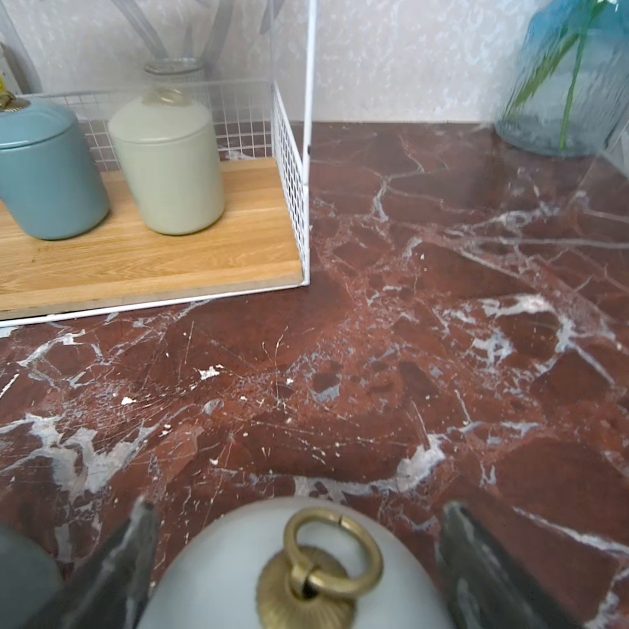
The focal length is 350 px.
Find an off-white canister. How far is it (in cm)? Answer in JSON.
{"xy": [163, 127], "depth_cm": 24.1}
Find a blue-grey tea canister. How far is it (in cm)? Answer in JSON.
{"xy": [23, 138], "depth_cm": 24.3}
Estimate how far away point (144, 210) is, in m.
0.285
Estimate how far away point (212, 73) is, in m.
0.489
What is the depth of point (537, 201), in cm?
35.6
